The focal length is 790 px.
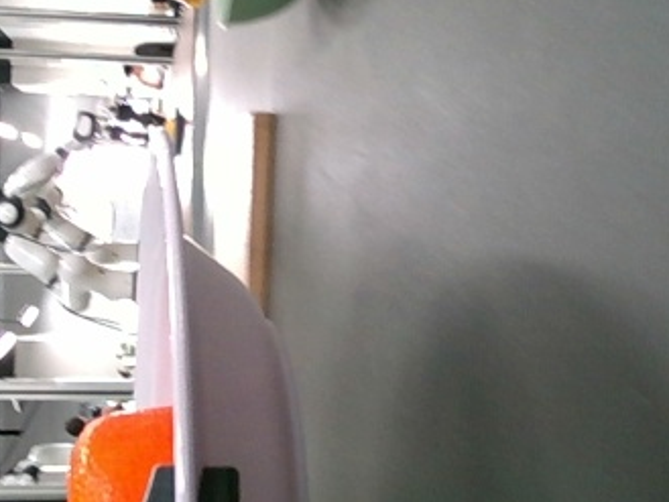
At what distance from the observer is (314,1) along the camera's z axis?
1.591ft

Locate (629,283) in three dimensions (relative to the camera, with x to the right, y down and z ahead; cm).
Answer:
(5.9, 0.7, 16.8)

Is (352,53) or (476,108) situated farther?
(352,53)

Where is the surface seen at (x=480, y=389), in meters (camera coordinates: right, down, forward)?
(0.041, 0.040, 0.233)

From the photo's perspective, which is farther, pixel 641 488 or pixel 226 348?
pixel 226 348

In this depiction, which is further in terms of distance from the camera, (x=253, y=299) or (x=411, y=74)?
(x=411, y=74)

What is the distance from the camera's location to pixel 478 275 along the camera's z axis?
0.237 metres

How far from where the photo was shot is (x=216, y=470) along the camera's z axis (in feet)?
0.500

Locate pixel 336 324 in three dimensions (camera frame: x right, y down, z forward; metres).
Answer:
(0.000, 0.037, 0.402)

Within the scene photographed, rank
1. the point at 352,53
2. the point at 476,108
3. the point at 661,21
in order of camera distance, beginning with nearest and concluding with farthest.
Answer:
the point at 661,21 → the point at 476,108 → the point at 352,53

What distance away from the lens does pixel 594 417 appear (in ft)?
0.582

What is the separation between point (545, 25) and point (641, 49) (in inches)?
1.64

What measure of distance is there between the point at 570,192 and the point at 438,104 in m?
0.092

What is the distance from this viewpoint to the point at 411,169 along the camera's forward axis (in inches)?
11.77

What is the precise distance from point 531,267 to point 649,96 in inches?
2.24

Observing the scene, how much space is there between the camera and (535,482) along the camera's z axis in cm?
20.0

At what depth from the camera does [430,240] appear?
277 mm

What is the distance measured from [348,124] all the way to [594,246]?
0.225m

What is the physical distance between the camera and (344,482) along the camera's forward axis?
378mm

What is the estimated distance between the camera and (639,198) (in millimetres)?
165

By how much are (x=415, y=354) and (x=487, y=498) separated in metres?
0.071

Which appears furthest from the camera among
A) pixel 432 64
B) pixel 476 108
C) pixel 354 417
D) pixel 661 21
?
pixel 354 417

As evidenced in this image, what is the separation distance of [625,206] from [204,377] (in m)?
0.096
